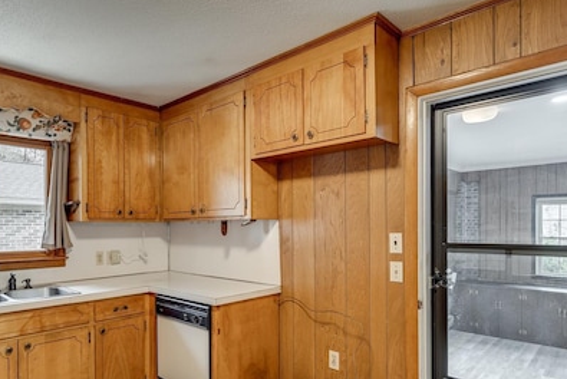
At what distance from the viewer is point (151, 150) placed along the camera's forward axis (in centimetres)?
333

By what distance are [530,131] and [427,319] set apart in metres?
1.09

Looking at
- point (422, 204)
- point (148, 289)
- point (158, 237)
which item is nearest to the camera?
point (422, 204)

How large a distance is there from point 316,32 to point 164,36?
0.86 meters

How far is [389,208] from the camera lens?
2.40 meters

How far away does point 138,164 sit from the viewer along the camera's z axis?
321 centimetres

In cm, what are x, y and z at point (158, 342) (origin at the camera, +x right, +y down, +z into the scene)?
(-94, 116, 275)

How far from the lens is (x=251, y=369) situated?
257cm

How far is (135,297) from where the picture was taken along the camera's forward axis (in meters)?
2.72

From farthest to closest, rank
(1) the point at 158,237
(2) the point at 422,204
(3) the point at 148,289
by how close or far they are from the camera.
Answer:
(1) the point at 158,237, (3) the point at 148,289, (2) the point at 422,204

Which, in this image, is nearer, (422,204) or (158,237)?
(422,204)

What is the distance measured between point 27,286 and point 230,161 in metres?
1.77

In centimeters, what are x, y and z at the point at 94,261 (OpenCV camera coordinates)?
(-161, 61, 306)

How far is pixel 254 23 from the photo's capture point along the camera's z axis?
2.19 meters

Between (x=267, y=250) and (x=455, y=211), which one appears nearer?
(x=455, y=211)

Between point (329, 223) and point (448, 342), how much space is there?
0.95m

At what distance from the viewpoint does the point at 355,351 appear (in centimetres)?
247

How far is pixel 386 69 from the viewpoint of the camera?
2.32 meters

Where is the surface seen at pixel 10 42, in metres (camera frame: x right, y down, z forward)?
(-1.57, -0.85, 2.11)

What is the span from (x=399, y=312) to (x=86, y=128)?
2.53 meters

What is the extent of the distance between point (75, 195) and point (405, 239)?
7.75ft

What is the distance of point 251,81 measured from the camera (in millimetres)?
2785

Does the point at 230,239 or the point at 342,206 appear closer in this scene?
the point at 342,206
